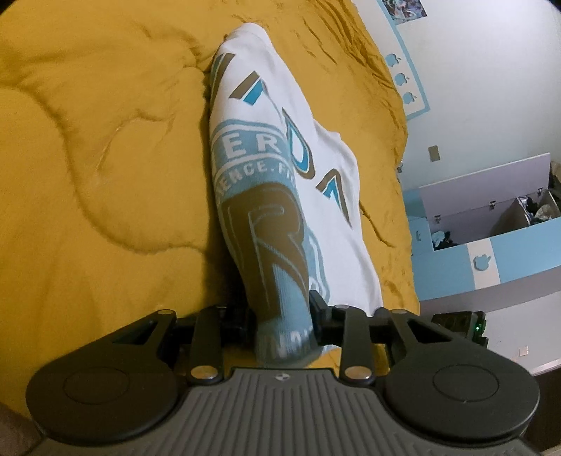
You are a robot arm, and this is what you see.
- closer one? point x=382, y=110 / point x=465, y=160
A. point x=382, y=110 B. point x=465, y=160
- A
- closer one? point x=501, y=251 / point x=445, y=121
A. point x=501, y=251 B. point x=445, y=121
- A
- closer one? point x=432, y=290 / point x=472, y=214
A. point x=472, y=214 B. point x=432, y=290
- B
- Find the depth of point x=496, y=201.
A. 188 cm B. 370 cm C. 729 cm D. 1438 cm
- A
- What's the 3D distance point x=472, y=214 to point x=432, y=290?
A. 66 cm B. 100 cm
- B
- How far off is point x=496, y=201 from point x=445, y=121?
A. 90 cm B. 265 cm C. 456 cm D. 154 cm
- A
